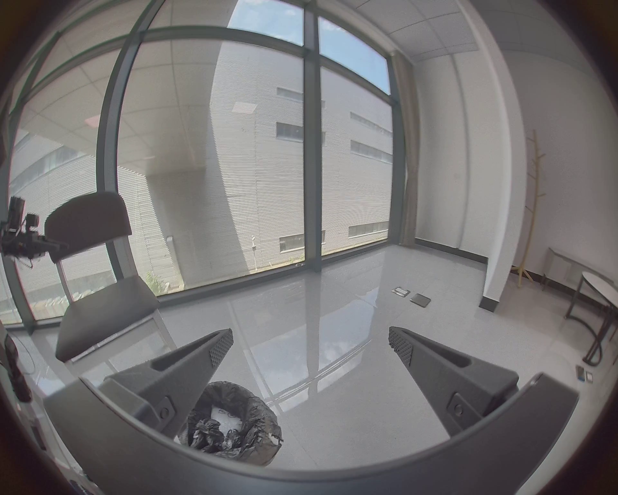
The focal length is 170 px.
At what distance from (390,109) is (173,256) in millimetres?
3031

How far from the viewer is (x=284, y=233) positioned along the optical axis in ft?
4.656

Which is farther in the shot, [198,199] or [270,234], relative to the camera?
[270,234]

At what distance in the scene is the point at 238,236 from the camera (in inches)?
47.23

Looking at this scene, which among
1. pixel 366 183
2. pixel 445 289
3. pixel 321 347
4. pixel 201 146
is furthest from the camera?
pixel 366 183

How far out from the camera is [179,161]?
2.740 feet

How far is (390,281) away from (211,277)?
1.439 meters

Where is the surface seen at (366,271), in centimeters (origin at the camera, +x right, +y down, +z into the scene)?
(53.8, 22.3, 149.1)

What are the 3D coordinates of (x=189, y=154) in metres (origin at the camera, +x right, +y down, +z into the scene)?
(-0.785, -0.613, 0.857)

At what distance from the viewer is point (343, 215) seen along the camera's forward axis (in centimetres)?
174.5

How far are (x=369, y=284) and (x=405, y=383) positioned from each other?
0.826 metres

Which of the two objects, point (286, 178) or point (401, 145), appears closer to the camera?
point (286, 178)

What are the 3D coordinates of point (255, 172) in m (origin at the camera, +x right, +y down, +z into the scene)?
(-0.402, -0.567, 1.154)

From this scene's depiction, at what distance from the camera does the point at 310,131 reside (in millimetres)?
1198

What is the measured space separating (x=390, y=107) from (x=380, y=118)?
1.283 ft

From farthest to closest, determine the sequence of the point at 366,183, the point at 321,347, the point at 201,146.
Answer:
the point at 366,183
the point at 201,146
the point at 321,347

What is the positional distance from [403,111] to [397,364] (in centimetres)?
268.5

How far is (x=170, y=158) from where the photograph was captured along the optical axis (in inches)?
31.09

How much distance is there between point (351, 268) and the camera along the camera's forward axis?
61.97 inches

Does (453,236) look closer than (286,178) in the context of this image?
No

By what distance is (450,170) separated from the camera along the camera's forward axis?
1.654 meters

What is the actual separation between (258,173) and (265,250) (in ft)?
2.000

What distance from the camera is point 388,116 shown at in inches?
70.35
